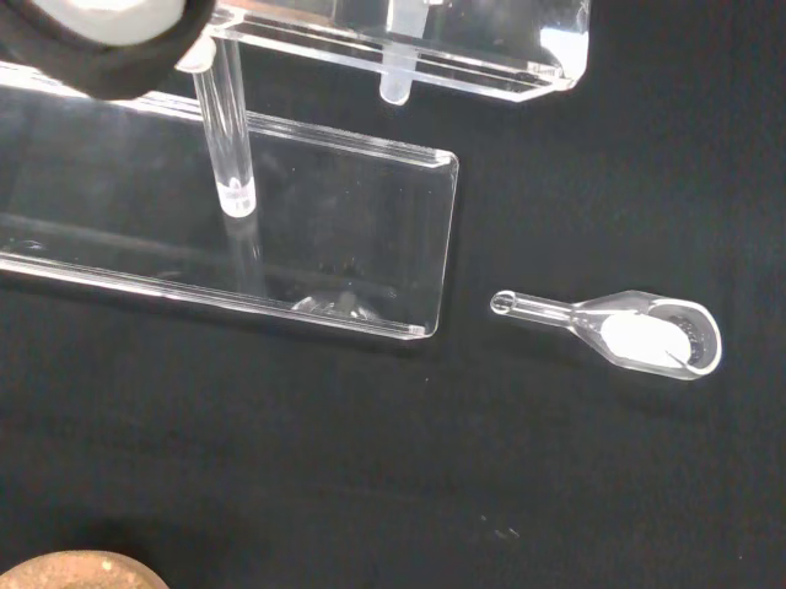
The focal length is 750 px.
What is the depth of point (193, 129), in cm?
35.9
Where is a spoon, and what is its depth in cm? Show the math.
Location: (638, 333)
Endpoints: (490, 301), (721, 347)
Span in the image = √((721 - 490)² + (347 - 301)²) = 236 px
Actual span ≈ 10.8 cm
Distance from the camera = focal length × actual span / span in the image = 750 × 10.8 / 236 = 34.3 cm
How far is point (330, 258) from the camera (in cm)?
34.8
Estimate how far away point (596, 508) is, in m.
0.330
